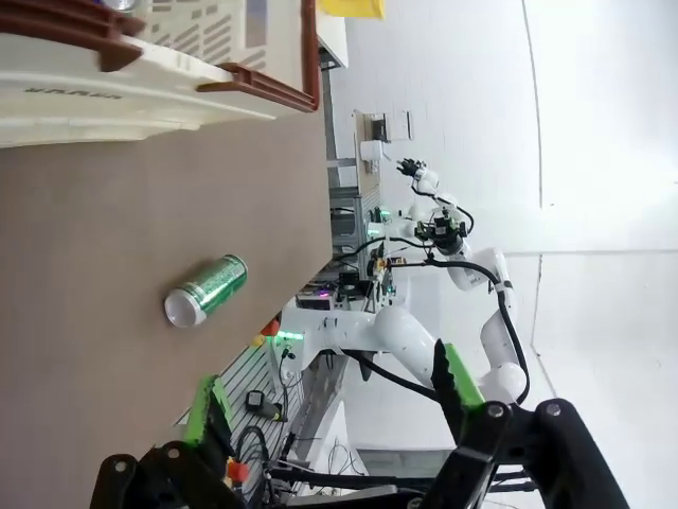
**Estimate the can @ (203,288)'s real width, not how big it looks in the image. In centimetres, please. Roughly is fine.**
approx. 5 centimetres

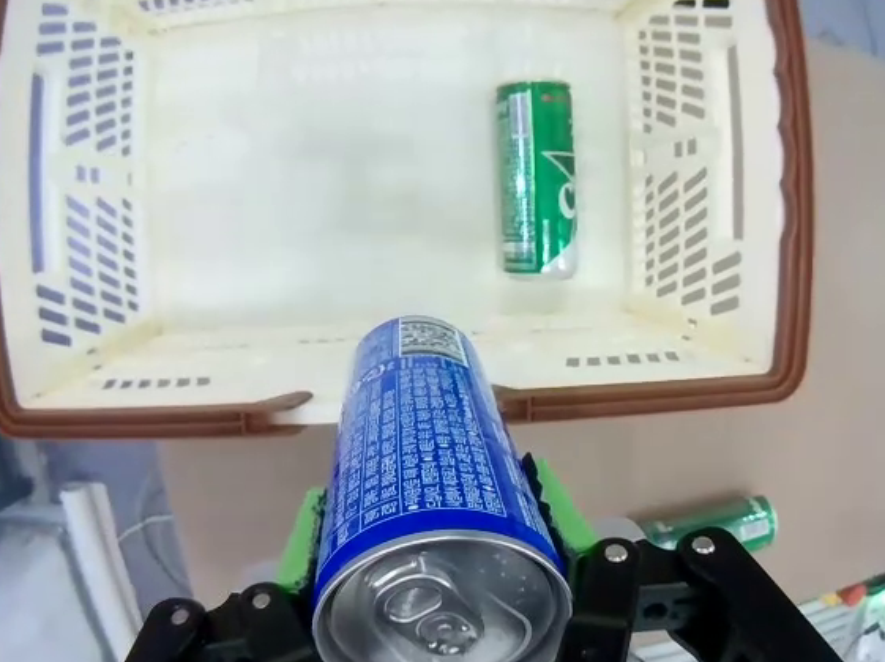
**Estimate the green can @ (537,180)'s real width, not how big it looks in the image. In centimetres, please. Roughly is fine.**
approx. 5 centimetres

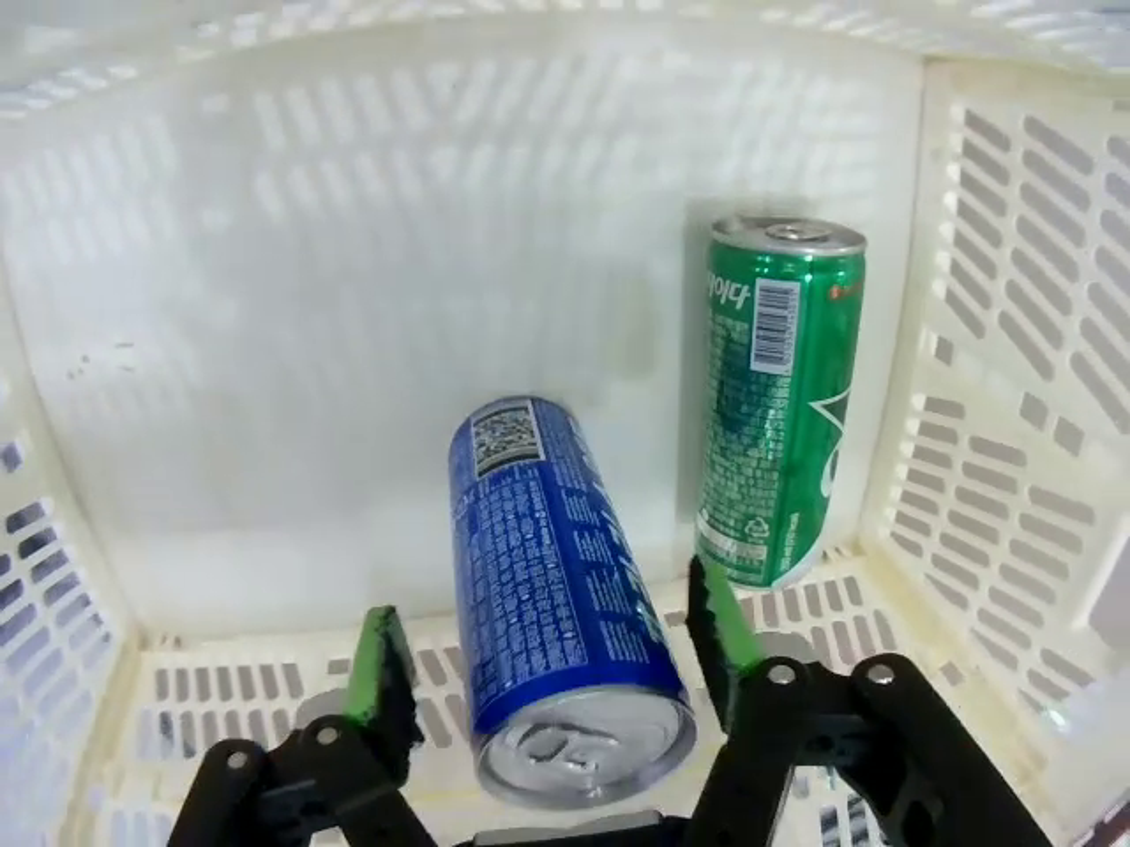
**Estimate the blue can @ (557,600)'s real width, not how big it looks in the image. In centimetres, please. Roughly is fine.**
approx. 5 centimetres

